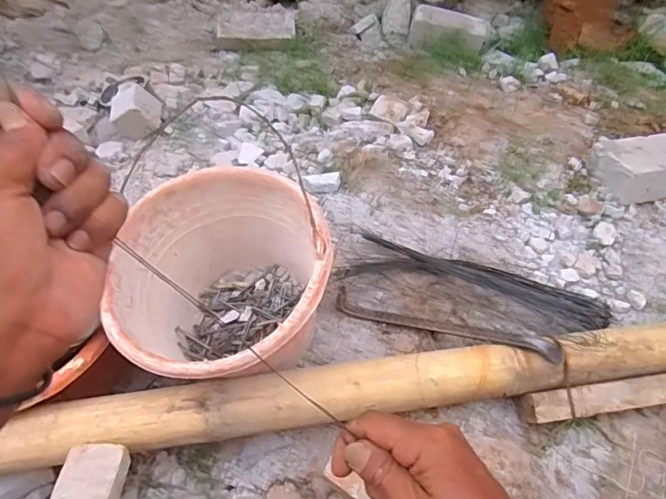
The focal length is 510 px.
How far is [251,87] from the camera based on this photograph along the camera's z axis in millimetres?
1248

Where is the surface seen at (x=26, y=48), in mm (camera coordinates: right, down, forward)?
(-787, -519, 1355)

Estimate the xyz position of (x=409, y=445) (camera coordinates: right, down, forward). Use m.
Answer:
(0.044, 0.111, 0.285)

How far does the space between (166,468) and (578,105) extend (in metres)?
1.136

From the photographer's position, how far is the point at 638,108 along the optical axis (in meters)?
1.189

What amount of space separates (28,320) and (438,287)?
609 millimetres

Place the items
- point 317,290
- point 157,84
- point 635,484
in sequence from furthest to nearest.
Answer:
point 157,84 → point 635,484 → point 317,290

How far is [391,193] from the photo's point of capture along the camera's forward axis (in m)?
0.907

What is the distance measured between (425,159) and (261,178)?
17.56 inches

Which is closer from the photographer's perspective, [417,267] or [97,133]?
[417,267]

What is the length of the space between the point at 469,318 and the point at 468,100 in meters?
0.644

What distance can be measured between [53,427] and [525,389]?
54.7 centimetres

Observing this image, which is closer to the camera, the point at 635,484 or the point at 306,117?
the point at 635,484

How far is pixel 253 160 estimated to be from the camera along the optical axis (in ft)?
3.443

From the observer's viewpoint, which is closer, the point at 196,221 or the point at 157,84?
the point at 196,221

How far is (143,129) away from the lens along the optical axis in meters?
1.128

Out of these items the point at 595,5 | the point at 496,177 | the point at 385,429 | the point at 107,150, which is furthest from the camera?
the point at 595,5

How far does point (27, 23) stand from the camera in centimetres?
140.6

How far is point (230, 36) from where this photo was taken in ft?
4.364

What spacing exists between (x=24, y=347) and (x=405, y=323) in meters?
0.545

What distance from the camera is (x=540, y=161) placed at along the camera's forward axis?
990 mm

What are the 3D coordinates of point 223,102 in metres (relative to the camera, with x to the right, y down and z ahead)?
(-0.254, -0.345, 1.211)

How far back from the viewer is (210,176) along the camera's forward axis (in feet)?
2.231
